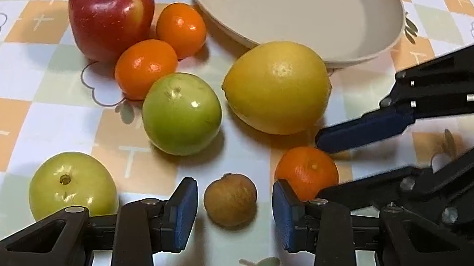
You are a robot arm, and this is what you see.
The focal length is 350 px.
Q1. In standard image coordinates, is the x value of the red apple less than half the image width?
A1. Yes

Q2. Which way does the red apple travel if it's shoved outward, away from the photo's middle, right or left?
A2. Left

